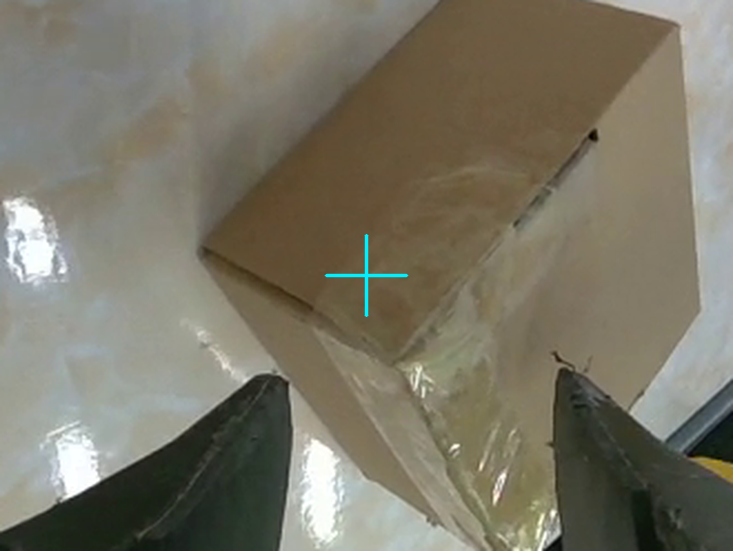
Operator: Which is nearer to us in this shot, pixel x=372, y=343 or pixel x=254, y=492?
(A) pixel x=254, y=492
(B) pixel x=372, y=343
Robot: (A)
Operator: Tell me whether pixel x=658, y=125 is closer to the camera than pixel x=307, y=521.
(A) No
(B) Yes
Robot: (B)
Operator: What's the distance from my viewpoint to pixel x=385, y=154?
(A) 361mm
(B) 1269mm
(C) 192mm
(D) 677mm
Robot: (C)
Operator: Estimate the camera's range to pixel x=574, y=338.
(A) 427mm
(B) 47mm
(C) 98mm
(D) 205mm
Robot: (D)
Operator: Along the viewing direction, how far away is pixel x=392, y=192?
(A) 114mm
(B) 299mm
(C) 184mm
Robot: (C)
